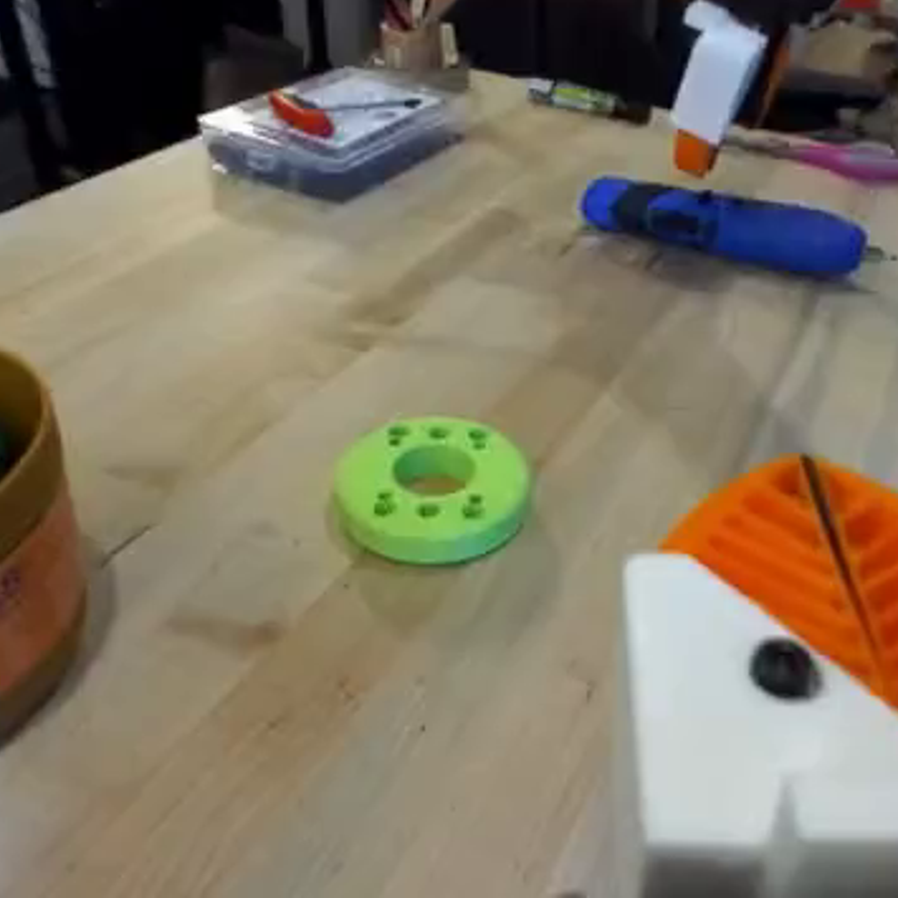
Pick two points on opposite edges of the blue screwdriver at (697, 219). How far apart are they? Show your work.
Real size: about 23.8 cm
Edges: (581, 196), (887, 257)
Size in the image = sqrt((887 - 581)^2 + (257 - 196)^2) = 312 px
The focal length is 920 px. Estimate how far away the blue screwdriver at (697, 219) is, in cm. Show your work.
Distance = focal length * real size / size in the image = 920 * 23.8 / 312 = 70.2 cm
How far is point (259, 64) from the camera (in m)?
2.295
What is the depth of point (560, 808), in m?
0.314
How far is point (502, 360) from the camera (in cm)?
54.1
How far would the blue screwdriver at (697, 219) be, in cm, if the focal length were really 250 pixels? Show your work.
Distance = focal length * real size / size in the image = 250 * 23.8 / 312 = 19.1 cm
